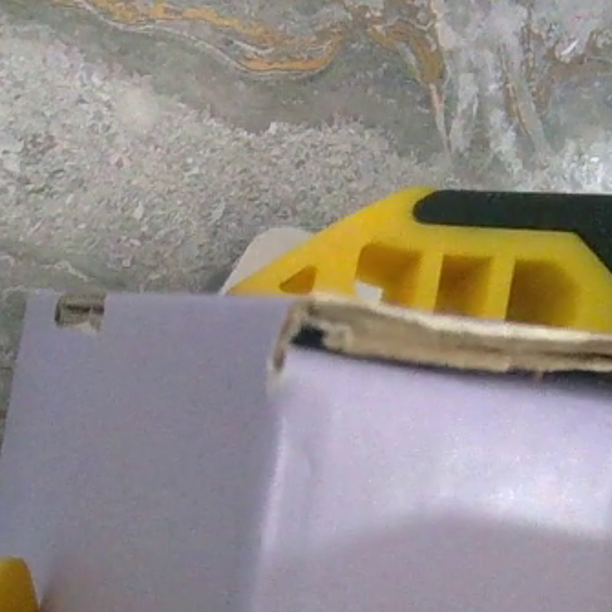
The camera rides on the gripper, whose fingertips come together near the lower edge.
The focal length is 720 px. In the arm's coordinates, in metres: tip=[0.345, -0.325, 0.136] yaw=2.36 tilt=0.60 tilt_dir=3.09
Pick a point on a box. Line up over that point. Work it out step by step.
Box: pixel (335, 532)
Where the gripper would land: (316, 601)
Offset right in the image ≈ -0.014 m (measured in the arm's xy plane; from this camera angle, the point appears right of the landing spot)
Offset up in the image ≈ 0.021 m
Image right, in the arm's axes = (cos(yaw), sin(yaw)) = (cos(2.36), sin(2.36)) = (-0.710, 0.704)
Image up, in the arm's axes = (-sin(yaw), cos(yaw)) = (-0.704, -0.710)
Move = offset right · image right + offset up · image up = -0.014 · (-0.710, 0.704) + 0.021 · (-0.704, -0.710) = (-0.005, -0.025) m
New position = tip + move = (0.345, -0.325) + (-0.005, -0.025) = (0.340, -0.350) m
Distance to move = √((-0.005)² + (-0.025)²) = 0.025 m
Lined up before the move (within 0.02 m)? 0.025 ≥ 0.02, so no
